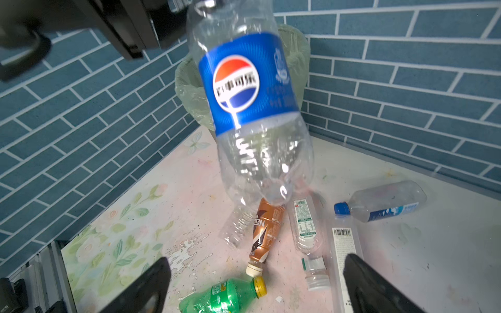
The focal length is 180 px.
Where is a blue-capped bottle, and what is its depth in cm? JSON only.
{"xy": [265, 150], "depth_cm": 10.8}
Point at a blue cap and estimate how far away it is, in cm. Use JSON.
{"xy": [341, 209], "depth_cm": 37.2}
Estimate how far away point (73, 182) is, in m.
0.529
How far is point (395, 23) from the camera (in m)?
0.309
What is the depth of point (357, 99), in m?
0.439
